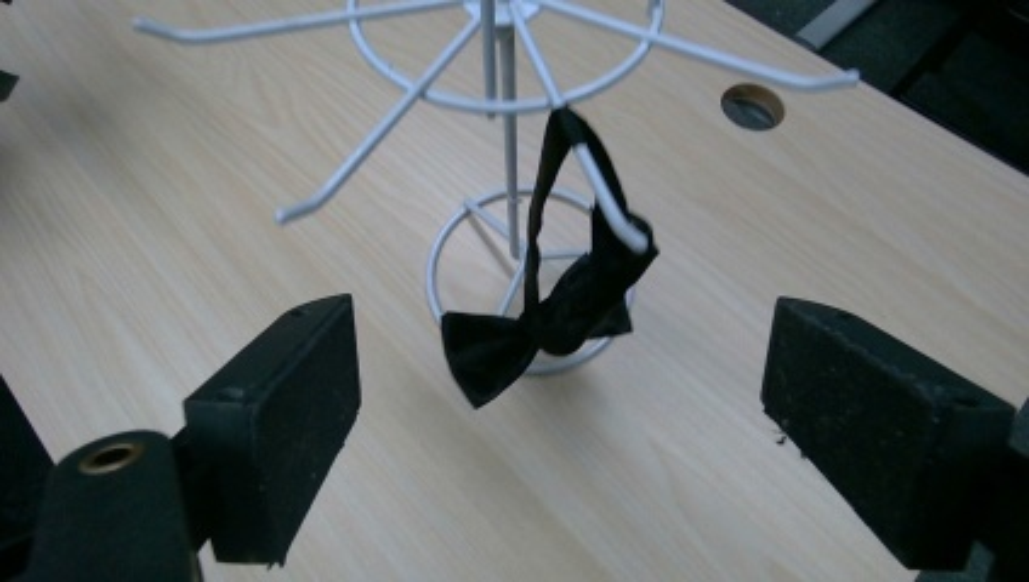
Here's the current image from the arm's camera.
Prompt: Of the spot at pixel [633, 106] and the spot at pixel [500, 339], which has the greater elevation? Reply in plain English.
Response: Of the spot at pixel [633, 106] and the spot at pixel [500, 339], the spot at pixel [500, 339] is higher.

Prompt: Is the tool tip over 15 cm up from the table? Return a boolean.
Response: True

